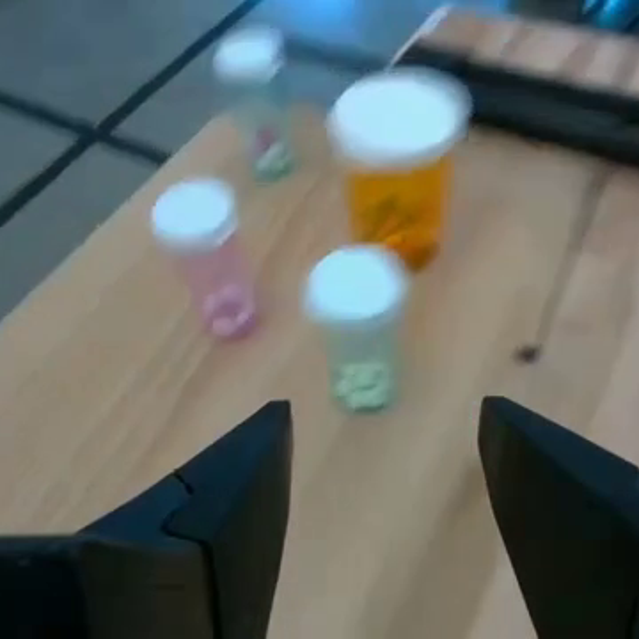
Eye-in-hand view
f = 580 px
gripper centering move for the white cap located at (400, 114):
right: 1.3 cm and up: 5.6 cm
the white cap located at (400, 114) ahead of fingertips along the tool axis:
11.3 cm
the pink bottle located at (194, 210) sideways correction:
left: 5.5 cm
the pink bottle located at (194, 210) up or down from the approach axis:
up
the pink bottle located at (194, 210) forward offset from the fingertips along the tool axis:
8.9 cm
